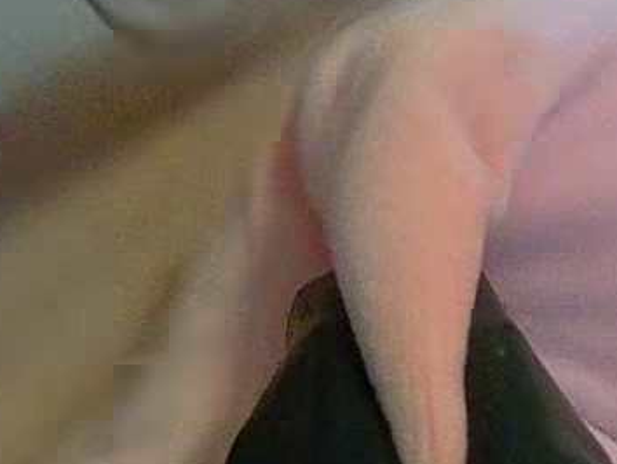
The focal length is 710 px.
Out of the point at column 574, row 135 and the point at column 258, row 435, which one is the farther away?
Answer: point at column 574, row 135
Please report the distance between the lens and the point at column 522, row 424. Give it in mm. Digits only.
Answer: 60
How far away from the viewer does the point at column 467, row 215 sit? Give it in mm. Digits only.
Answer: 75
